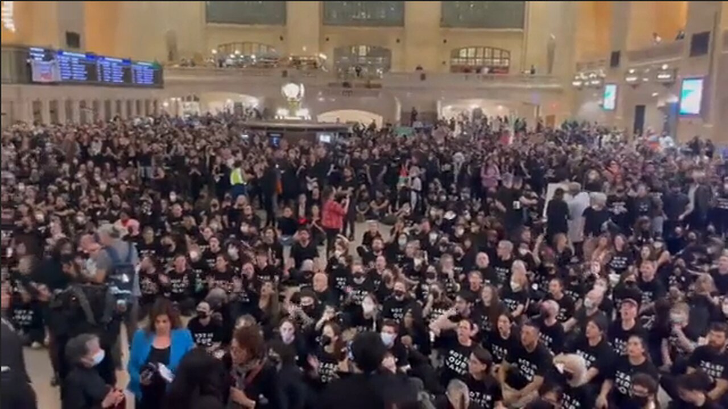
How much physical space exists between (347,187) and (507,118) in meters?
3.19

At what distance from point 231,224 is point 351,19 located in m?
7.53

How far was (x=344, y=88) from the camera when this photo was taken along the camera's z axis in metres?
8.59

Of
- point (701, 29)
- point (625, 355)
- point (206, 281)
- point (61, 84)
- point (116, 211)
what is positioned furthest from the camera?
point (701, 29)

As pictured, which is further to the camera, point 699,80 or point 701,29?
point 701,29

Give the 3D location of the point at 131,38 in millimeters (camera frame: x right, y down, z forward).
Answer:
(-3560, -2543, 10953)

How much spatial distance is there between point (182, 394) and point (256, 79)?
17.5 feet

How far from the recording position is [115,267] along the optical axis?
686 centimetres

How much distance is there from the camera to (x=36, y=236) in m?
7.55

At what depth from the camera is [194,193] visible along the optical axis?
1189 centimetres

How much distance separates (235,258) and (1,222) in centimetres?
225

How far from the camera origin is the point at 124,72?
30.0ft

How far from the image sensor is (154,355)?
4.64m

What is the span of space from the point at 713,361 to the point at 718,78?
4042 mm

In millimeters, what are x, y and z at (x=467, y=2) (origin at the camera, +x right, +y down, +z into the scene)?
(3397, -6617, 23453)

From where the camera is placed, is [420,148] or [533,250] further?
[420,148]

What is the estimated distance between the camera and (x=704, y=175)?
740 cm

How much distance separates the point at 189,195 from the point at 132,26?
3.19 meters

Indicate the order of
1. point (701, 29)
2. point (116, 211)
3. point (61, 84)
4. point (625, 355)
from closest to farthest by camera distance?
point (625, 355), point (61, 84), point (116, 211), point (701, 29)

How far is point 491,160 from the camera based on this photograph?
11383 millimetres

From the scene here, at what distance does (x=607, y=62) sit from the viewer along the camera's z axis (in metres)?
21.6

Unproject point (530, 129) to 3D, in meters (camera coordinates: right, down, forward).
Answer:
(2.53, -1.14, 10.86)

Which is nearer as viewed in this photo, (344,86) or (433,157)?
(344,86)
